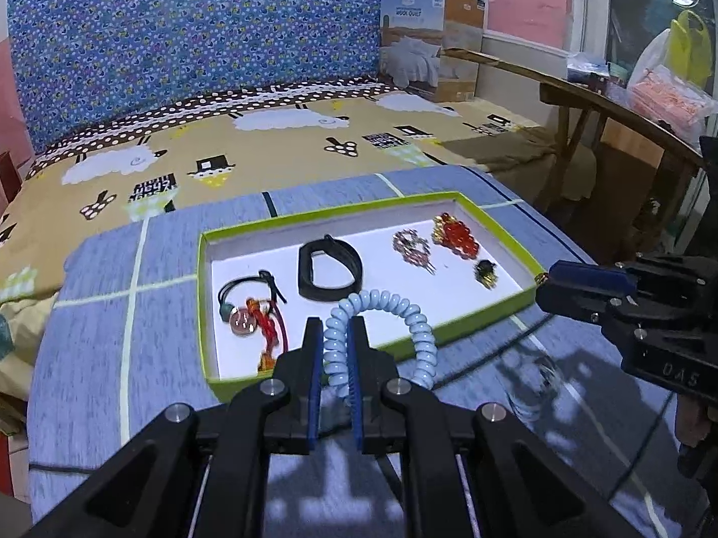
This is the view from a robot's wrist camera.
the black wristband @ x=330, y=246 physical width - 5.3 cm
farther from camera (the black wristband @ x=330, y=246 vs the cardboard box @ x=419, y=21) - the cardboard box
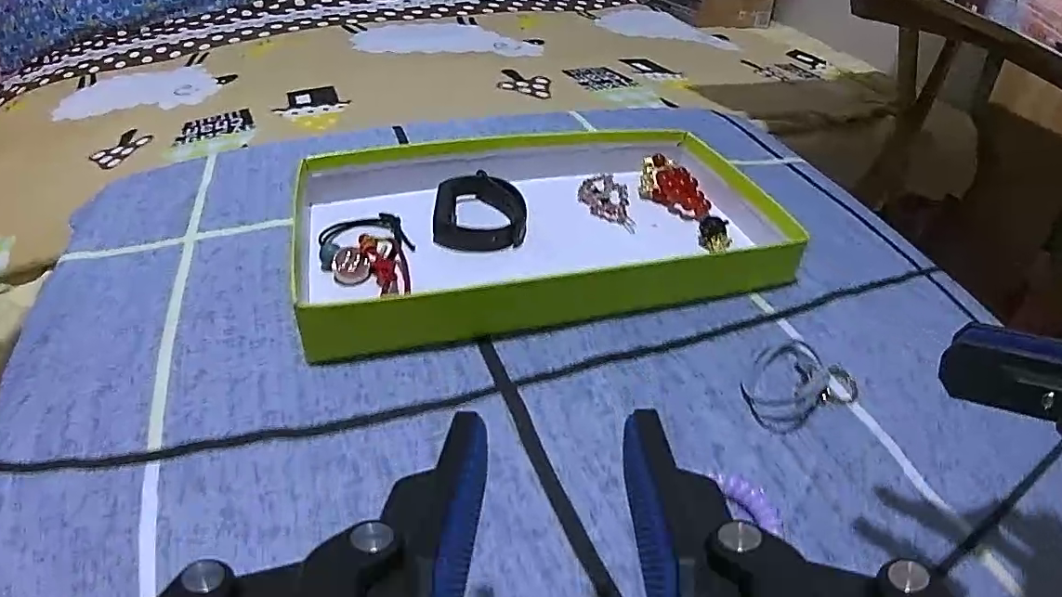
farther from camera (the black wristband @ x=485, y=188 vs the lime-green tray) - the black wristband
